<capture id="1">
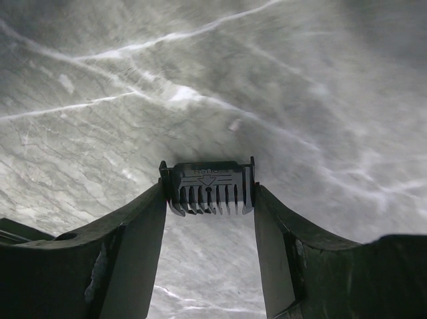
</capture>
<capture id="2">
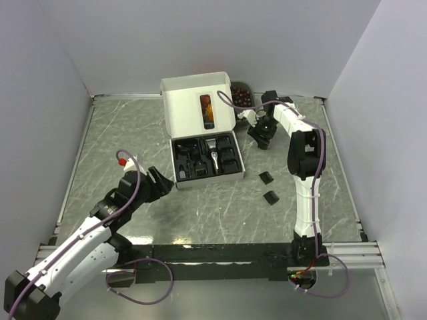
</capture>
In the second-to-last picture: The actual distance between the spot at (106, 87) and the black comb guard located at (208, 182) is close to 70mm.
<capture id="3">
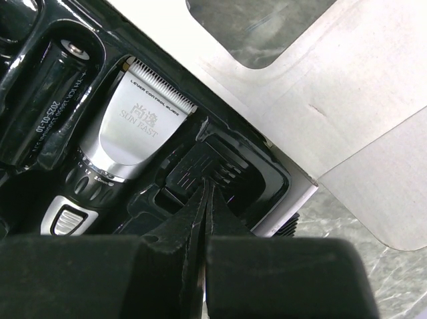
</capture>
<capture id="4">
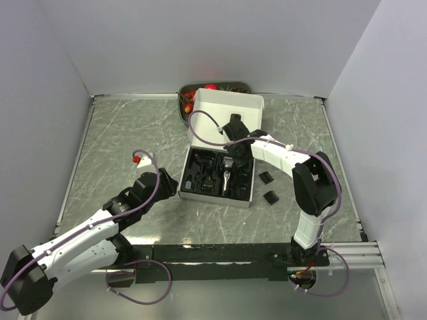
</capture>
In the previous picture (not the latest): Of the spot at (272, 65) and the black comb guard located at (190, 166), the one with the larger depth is the black comb guard located at (190, 166).
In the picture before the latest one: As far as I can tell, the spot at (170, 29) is 101mm from the camera.
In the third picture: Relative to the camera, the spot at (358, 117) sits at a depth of 128mm.
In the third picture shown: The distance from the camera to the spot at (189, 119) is 146mm.
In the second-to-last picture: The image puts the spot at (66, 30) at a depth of 104mm.
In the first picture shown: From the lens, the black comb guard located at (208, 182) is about 141mm away.
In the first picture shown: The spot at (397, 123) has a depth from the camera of 136mm.
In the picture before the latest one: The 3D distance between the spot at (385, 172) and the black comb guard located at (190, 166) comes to 99mm.
